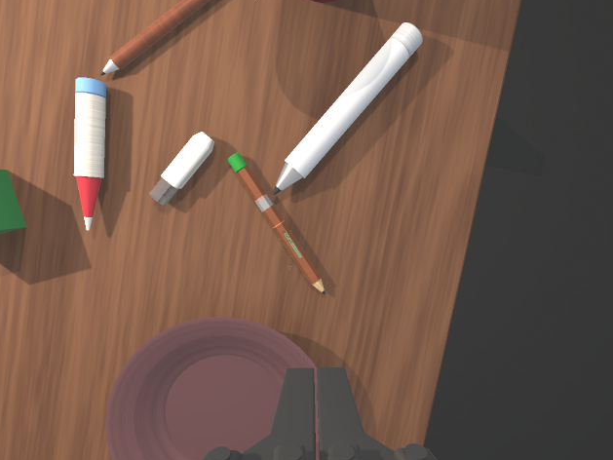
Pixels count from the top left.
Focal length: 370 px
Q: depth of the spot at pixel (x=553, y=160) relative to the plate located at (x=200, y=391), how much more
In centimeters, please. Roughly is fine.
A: 81 cm
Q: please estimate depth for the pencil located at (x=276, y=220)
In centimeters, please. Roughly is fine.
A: 25 cm
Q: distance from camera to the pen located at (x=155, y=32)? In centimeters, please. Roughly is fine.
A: 24 cm
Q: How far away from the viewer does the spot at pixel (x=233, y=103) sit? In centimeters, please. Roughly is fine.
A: 25 cm
